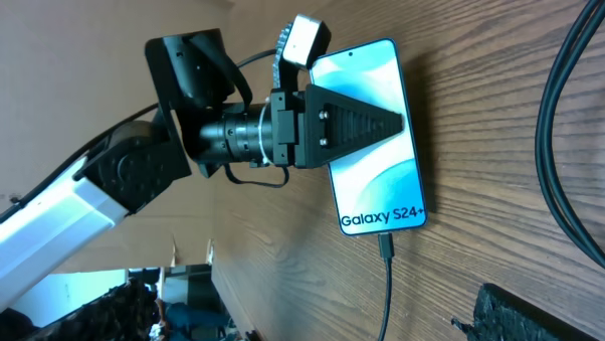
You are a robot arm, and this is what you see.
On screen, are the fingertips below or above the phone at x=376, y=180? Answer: In the photo, the fingertips are below the phone at x=376, y=180.
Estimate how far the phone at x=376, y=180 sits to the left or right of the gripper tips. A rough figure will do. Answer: For the phone at x=376, y=180: 2 in right.
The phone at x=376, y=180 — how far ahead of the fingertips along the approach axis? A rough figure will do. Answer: Looks like 7 in.
